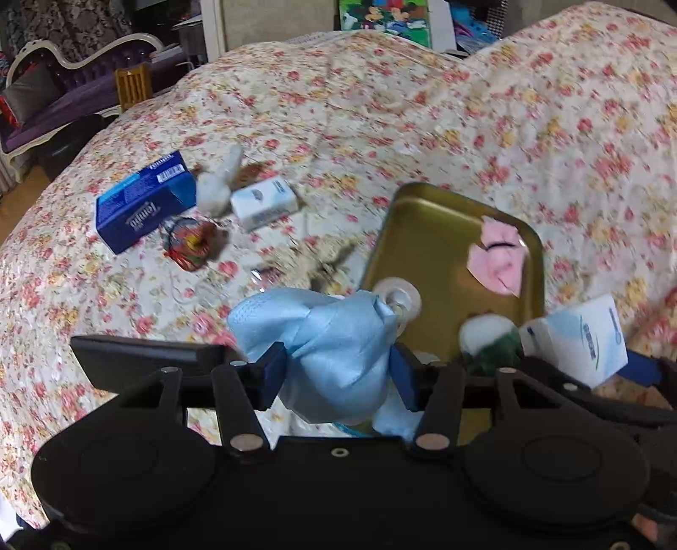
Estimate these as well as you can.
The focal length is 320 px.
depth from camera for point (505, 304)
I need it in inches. Its depth is about 12.7 inches.
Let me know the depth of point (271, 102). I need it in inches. Around 21.8 inches.
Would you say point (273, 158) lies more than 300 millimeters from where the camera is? Yes
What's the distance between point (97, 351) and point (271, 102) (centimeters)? Looks like 53.9 centimeters.
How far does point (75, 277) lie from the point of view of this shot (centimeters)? It's roughly 33.6 centimeters from the lens.
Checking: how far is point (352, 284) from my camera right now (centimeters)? 32.8 centimeters.
